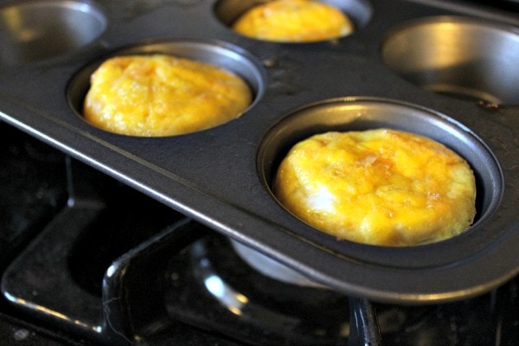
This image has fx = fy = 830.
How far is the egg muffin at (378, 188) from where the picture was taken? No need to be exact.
The camera is 24 centimetres from the egg muffin at (378, 188).
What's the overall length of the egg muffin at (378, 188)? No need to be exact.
6 centimetres, roughly.
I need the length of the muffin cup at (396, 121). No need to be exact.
Approximately 7 centimetres.
